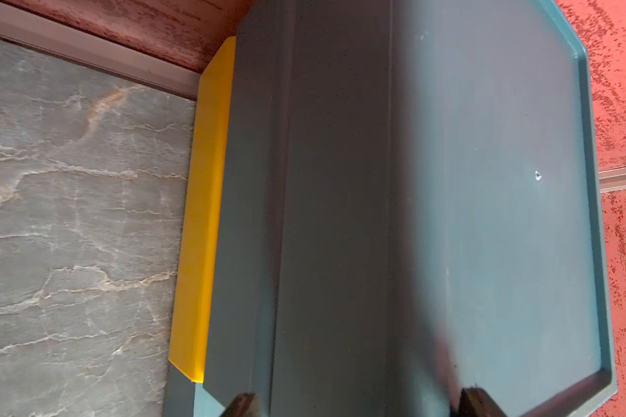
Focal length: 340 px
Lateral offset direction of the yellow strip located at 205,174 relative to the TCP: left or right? Left
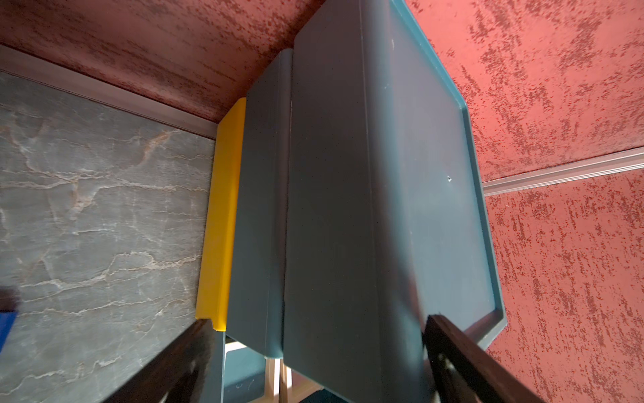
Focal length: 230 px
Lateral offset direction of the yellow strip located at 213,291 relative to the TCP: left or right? Left
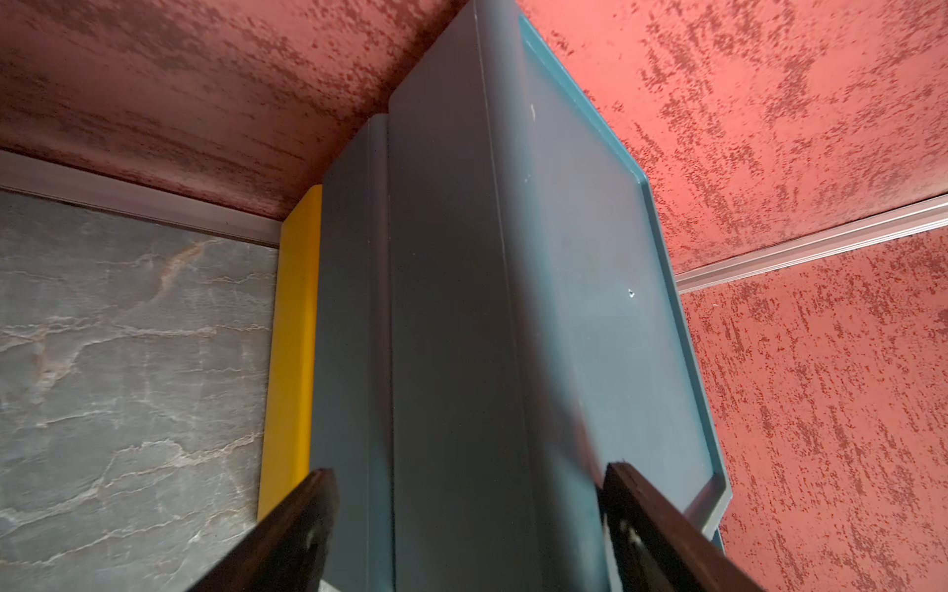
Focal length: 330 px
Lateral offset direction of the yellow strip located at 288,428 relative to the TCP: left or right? Left
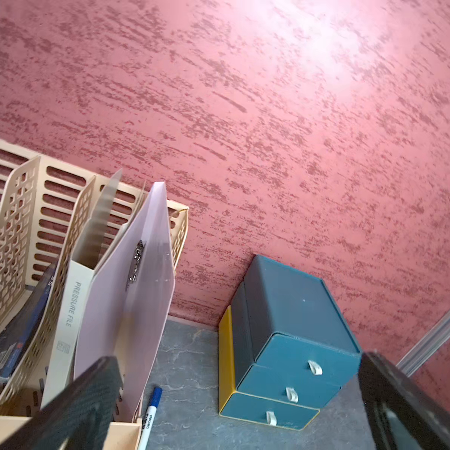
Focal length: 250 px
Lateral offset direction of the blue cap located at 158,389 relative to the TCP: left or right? Left
